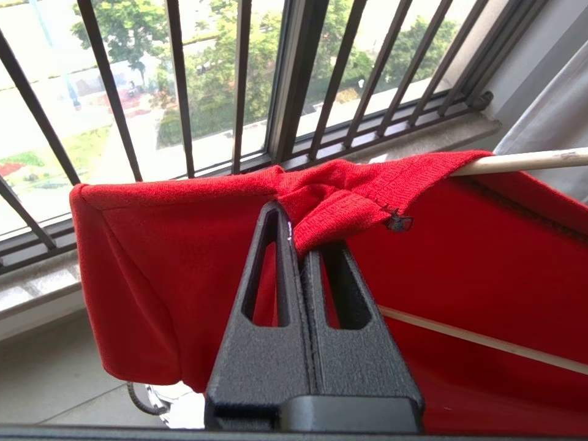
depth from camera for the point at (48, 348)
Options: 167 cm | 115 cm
115 cm
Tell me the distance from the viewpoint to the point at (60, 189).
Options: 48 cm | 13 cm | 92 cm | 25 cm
92 cm
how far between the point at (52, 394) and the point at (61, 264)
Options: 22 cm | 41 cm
41 cm
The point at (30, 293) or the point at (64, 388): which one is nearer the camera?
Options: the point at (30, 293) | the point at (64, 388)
the point at (30, 293)
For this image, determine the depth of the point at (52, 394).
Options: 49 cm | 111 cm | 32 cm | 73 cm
111 cm
